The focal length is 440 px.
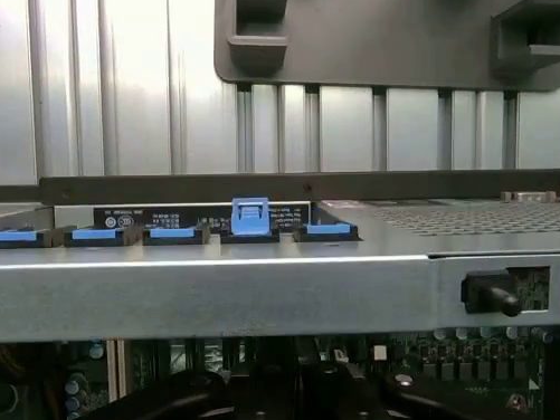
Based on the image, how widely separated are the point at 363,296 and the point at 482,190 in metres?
0.19

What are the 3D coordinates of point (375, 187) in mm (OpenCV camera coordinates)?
(54, -13, 251)

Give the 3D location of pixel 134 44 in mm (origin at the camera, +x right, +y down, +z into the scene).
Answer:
(-85, -97, 250)

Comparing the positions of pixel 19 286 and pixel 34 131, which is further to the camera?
pixel 34 131

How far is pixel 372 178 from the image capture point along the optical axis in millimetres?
250

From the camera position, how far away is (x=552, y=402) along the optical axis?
264 mm

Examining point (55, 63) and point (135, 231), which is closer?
point (135, 231)

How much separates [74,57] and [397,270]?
0.23 metres

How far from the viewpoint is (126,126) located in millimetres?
253

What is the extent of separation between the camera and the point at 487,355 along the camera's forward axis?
0.26 meters

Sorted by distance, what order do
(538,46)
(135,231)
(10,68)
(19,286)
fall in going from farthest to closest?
(10,68), (538,46), (135,231), (19,286)

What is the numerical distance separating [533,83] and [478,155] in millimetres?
54

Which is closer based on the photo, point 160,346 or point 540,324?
point 540,324

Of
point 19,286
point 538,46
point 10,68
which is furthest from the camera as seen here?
point 10,68

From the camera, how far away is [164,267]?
94 millimetres

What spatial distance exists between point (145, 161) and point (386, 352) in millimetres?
173

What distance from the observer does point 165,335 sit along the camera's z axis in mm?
96

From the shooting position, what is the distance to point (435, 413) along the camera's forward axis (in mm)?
93

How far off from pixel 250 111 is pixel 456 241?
0.17 m

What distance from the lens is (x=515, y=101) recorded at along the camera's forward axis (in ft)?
0.88

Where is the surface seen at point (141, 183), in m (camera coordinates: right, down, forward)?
(-0.078, -0.015, 0.246)

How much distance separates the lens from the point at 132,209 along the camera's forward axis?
9.67 inches
